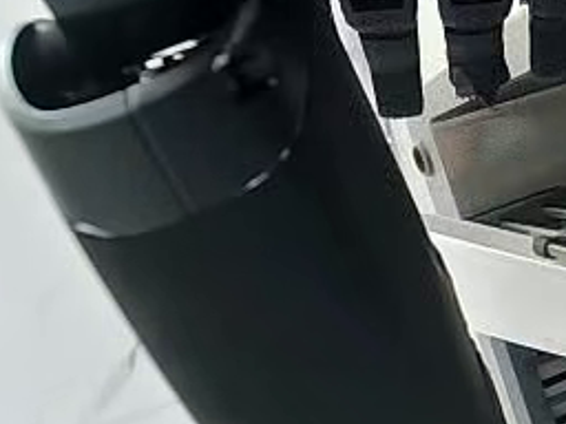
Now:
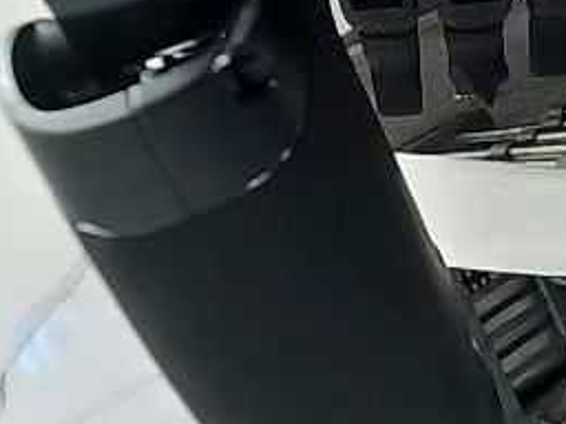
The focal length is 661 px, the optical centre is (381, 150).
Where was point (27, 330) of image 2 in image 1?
hidden
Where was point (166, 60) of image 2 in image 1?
on the gripper
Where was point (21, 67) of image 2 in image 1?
on the gripper
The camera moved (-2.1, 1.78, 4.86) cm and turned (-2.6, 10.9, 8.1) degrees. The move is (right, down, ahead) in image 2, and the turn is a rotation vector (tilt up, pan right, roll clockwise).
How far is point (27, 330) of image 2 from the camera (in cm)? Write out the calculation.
In image 1: hidden, so can't triangulate
Depth by eye ≈ 42.5 cm
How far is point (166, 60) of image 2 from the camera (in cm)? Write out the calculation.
In image 1: it moves with the camera, so can't triangulate
Depth by eye ≈ 5.2 cm
